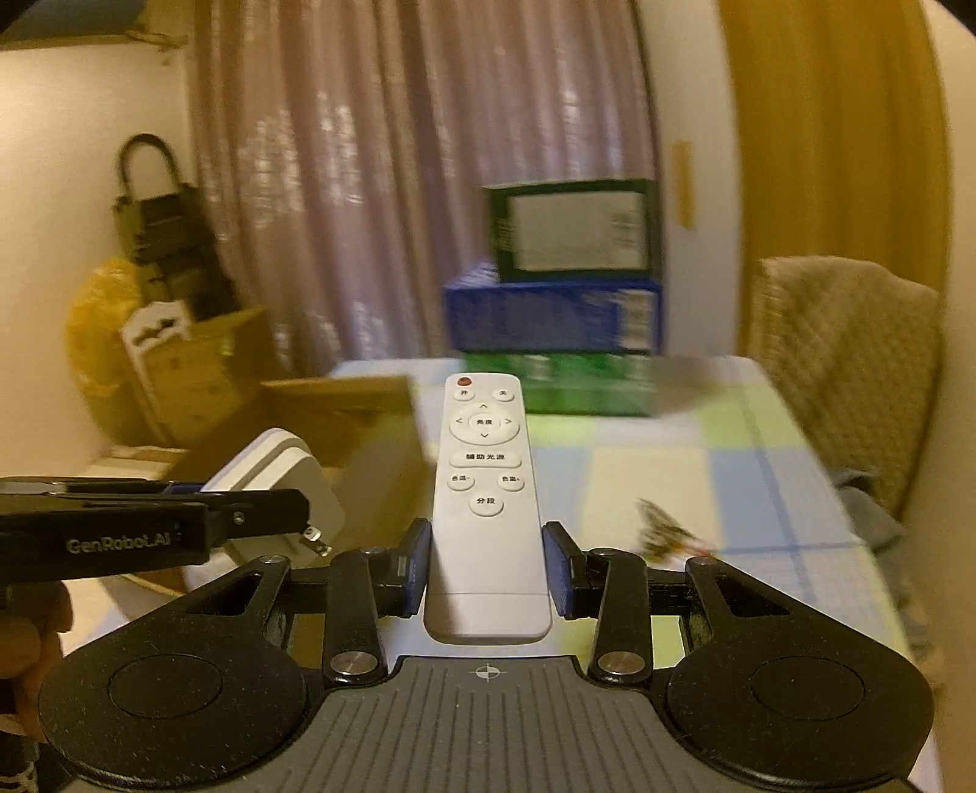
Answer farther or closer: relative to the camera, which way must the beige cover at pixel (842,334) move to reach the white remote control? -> closer
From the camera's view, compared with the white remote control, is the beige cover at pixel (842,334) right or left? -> right
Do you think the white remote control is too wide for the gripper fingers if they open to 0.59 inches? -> yes
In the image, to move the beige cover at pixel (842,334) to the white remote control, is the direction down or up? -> down
